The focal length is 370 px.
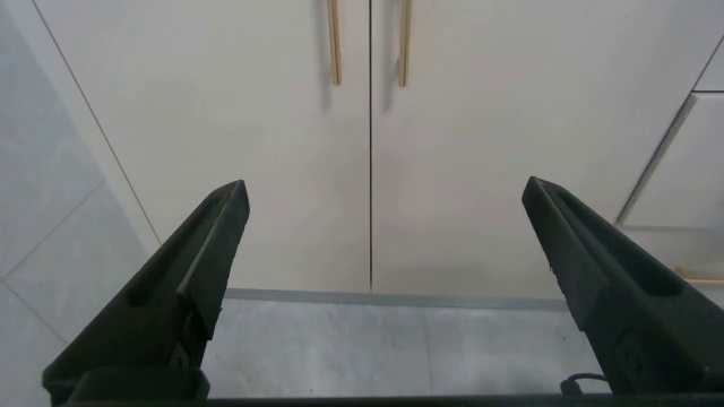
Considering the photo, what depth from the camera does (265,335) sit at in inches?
31.86

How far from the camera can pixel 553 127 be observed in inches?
19.20

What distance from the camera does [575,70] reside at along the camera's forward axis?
0.439 m

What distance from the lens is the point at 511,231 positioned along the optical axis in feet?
1.995

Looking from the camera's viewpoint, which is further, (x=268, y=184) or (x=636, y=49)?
(x=268, y=184)

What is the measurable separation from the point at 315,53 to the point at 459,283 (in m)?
0.481

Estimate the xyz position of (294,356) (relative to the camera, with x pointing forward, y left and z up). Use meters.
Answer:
(0.772, 0.143, -0.312)

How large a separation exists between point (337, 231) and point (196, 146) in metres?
0.255

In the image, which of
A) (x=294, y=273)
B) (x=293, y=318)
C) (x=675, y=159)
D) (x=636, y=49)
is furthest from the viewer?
(x=293, y=318)

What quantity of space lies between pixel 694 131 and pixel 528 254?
28.4 cm

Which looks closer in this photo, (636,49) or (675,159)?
(636,49)

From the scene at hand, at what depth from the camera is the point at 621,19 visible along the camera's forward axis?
1.318 feet

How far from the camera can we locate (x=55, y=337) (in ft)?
1.686

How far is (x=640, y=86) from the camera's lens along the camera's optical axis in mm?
447

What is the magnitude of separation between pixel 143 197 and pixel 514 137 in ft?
1.898

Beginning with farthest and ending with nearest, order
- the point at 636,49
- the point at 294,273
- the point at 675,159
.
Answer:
the point at 294,273 → the point at 675,159 → the point at 636,49

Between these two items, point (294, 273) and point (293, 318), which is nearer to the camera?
point (294, 273)

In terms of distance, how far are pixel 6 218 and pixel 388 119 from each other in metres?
0.483

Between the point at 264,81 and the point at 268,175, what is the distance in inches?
5.76

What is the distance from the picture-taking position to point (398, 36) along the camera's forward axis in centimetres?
42.6

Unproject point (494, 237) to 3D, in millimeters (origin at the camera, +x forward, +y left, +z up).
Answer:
(621, -222, -51)

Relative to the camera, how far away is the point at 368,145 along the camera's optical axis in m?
0.519

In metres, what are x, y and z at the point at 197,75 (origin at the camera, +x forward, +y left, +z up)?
(0.468, 0.211, 0.169)
